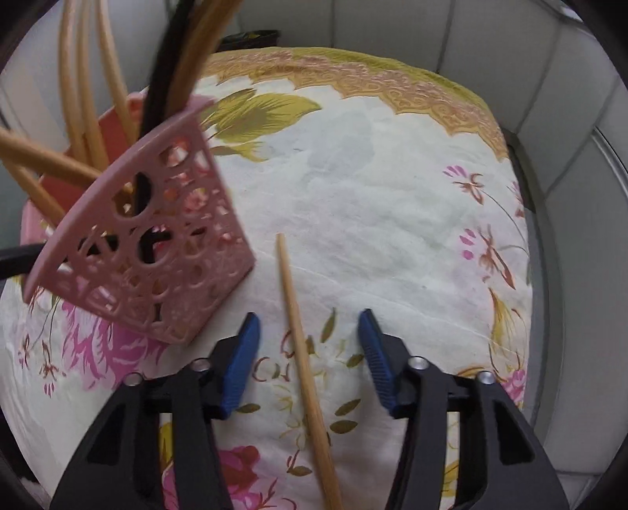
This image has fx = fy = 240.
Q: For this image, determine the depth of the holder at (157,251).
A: Around 7.6 cm.
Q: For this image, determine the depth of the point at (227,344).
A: Around 9.0 cm.
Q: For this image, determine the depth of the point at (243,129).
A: Around 18.8 cm.
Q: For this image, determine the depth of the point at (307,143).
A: Around 17.5 cm.
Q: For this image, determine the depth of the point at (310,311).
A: Around 11.8 cm.
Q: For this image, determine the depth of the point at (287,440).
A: Around 8.8 cm.
